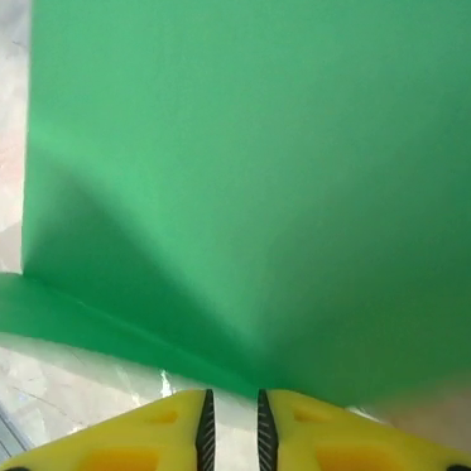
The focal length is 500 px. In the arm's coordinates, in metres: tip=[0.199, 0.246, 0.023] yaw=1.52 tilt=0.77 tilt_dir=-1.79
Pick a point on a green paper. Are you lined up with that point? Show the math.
Green paper: at (332, 162)
Where the gripper would land, going straight down: (280, 382)
Offset right in the image ≈ 0.010 m
Offset up in the image ≈ 0.047 m
Image right, in the arm's axes = (cos(yaw), sin(yaw)) = (cos(1.52), sin(1.52)) = (0.051, 0.999)
Image up, in the arm's axes = (-sin(yaw), cos(yaw)) = (-0.999, 0.051)
Move = offset right × image right + offset up × image up = 0.010 × (0.051, 0.999) + 0.047 × (-0.999, 0.051) = (-0.046, 0.012) m
Goal = tip + move = (0.199, 0.246) + (-0.046, 0.012) = (0.153, 0.258) m
Distance to move = √((-0.046)² + 0.012²) = 0.048 m
Lined up (within 0.02 m)? 0.048 ≥ 0.02, so no
